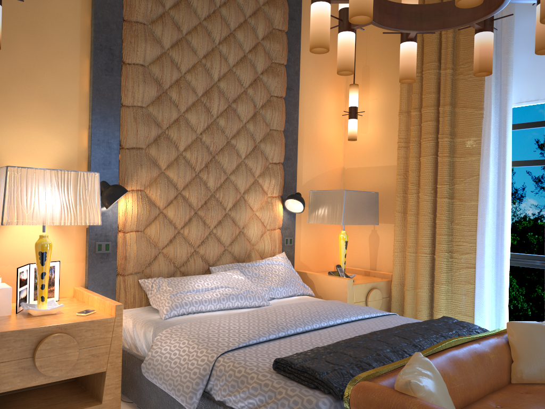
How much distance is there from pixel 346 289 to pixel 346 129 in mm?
1767

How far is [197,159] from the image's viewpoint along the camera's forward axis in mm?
3614

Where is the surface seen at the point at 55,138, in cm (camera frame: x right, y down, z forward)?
(-140, -49, 303)

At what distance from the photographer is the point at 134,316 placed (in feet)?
10.1

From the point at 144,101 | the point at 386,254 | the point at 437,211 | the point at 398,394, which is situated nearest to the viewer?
the point at 398,394

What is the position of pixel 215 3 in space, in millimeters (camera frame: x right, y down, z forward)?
(-451, -1662, 3719)

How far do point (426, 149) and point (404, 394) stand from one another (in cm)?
266

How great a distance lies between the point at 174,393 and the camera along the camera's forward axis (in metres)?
2.32

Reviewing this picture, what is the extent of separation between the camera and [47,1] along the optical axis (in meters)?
2.98

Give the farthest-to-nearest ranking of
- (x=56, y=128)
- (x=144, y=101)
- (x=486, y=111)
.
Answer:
(x=486, y=111), (x=144, y=101), (x=56, y=128)

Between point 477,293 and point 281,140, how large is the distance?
2.03 meters

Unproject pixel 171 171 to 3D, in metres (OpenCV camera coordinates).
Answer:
(-0.75, -0.32, 3.48)

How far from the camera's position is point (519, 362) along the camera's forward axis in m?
2.43

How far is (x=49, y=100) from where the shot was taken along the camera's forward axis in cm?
300

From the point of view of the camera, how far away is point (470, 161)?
3.68 m

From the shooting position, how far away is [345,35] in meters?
2.35

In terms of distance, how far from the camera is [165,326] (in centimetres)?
283

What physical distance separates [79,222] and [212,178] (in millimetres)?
1315

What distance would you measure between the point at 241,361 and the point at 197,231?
1577 millimetres

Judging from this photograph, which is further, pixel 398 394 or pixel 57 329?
pixel 57 329

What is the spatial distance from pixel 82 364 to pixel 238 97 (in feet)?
7.73

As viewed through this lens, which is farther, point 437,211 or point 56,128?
point 437,211

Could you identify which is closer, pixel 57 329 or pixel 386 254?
pixel 57 329
